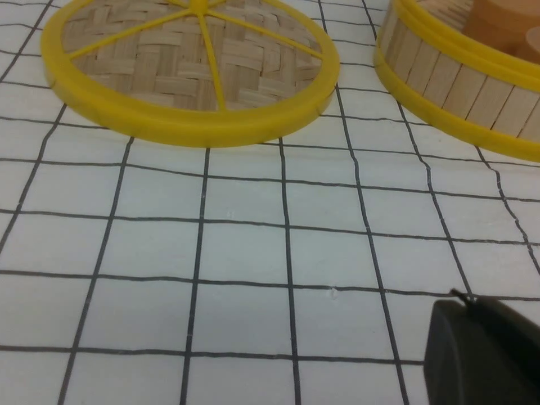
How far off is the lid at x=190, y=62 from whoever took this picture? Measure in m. I'd say 0.361 m.
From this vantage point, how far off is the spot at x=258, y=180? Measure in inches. I'd say 12.7 in.
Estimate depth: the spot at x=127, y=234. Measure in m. About 0.278 m.
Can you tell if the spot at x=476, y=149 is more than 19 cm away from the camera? yes
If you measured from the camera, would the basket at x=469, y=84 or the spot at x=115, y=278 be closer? The spot at x=115, y=278, I think.
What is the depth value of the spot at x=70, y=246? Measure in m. Estimated at 0.268 m.
